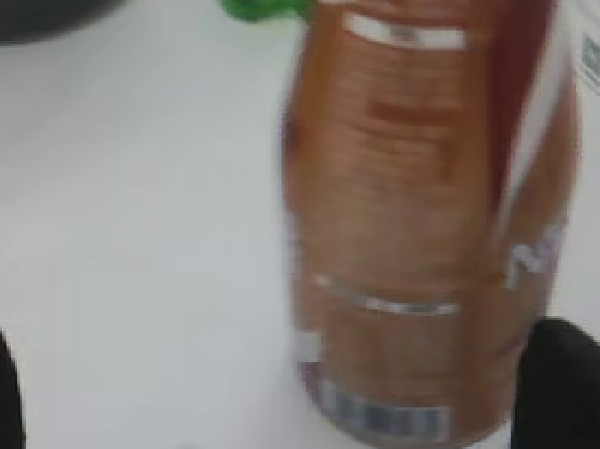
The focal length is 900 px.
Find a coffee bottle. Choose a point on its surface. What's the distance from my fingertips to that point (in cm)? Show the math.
Where the fingertips would meet: at (272, 400), depth: about 12.1 cm
Coffee bottle: at (436, 154), depth: about 12.9 cm
Forward = object depth - fingertip depth = 12.9 - 12.1 = 0.8 cm
Right of the fingertips: about 2.3 cm
Down from the fingertips: about -3.3 cm
Distance = sqrt(forward^2 + right^2 + down^2) = sqrt(0.8^2 + 2.3^2 + (-3.3)^2) = 4.1 cm
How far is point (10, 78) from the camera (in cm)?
28.9
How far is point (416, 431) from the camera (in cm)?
17.2
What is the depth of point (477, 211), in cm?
13.4
